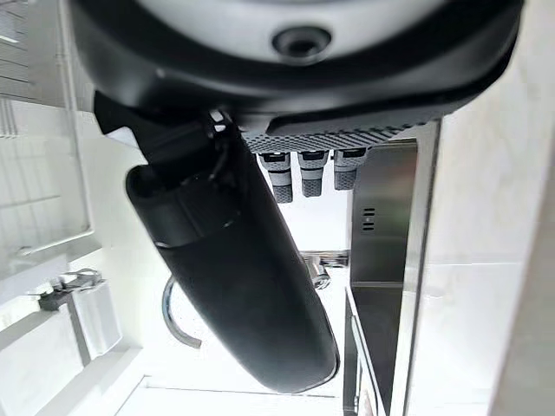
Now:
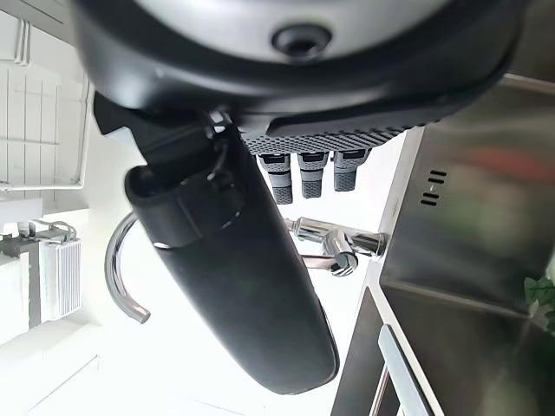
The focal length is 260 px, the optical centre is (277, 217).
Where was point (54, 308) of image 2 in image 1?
[99, 344]
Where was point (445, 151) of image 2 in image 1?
[370, 194]
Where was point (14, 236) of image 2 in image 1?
[49, 292]
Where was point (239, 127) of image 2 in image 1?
on the gripper
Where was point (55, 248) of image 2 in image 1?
[87, 293]
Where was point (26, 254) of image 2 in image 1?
[64, 305]
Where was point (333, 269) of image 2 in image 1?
[317, 285]
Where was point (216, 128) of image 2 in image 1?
on the gripper
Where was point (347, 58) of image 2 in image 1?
on the gripper
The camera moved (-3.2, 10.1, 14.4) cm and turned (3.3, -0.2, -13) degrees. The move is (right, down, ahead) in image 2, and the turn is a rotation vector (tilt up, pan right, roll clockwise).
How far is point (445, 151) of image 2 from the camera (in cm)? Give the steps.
Same point in image 1: (370, 194)
Lens distortion: small
With the camera's turn undone = (370, 194) rotated by (-3.3, 0.2, 13) degrees = (372, 230)
Parallax in y = 230 - 151 = 79 px
Pixels from centre = 230 - 217 = 13 px
Depth = (focal length * move down - pixels from centre * move ahead) / parallax = (260 * 10.1 - 13 * 14.4) / 79 = (2626 - 187.2) / 79 = 2438.8 / 79 = 30.9 cm
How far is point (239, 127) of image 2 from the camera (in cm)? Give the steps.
Same point in image 1: it moves with the camera, so can't triangulate
Estimated depth ≈ 6.1 cm
